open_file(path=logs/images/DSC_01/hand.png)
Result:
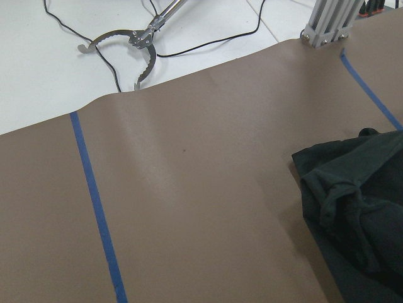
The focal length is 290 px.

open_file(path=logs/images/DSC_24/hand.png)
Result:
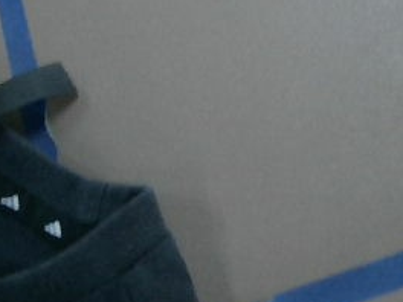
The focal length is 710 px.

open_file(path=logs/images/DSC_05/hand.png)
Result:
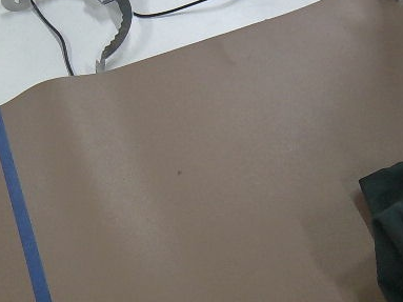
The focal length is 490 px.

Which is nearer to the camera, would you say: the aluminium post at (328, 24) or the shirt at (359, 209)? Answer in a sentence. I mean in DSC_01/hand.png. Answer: That would be the shirt.
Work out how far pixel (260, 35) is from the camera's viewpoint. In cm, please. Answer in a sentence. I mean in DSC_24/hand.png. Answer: I'd say 23.9 centimeters.
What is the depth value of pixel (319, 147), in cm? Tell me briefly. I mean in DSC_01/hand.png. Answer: Somewhere near 36.7 centimeters.
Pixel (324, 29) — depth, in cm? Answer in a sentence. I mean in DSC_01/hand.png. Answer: The camera is 42.7 centimeters from pixel (324, 29).
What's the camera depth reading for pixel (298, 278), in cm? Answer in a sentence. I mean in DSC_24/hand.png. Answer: It's roughly 21.1 centimeters from the lens.
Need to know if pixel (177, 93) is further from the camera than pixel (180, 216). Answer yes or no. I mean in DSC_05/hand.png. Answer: Yes.
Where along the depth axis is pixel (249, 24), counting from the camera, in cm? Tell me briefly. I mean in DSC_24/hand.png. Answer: 24.1 centimeters.
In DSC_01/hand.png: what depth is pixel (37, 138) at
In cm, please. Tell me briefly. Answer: 38.6 centimeters or so.
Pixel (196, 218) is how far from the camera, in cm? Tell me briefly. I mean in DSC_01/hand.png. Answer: 33.6 centimeters from the camera.
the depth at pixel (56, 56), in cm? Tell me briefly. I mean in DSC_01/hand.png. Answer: Around 59.4 centimeters.
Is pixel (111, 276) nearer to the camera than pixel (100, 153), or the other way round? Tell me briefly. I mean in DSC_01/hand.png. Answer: Pixel (111, 276), by the look of it.
